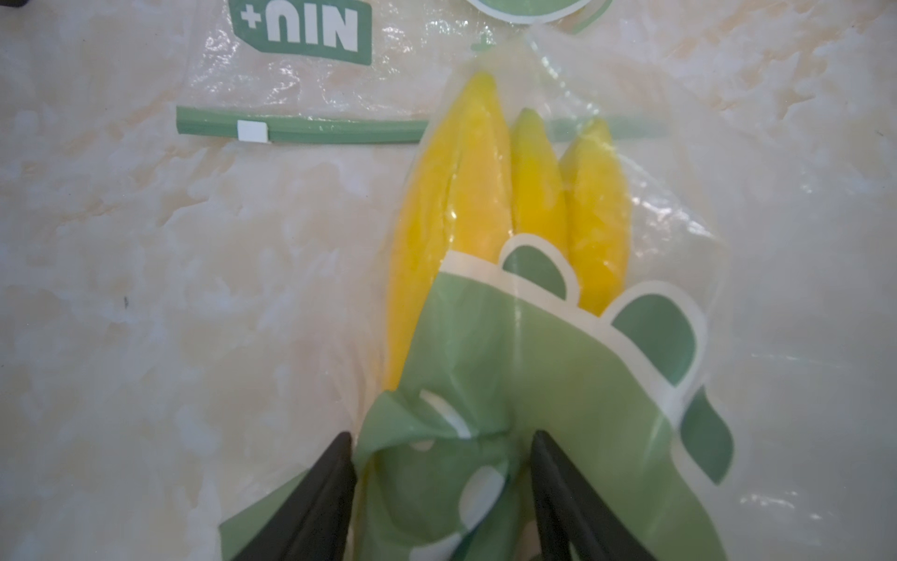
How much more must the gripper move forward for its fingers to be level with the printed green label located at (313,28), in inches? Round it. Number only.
5
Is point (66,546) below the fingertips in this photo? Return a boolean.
true
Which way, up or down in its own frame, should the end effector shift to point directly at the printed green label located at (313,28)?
up
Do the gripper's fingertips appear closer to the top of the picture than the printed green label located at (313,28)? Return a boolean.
false
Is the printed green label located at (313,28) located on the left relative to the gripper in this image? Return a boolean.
true
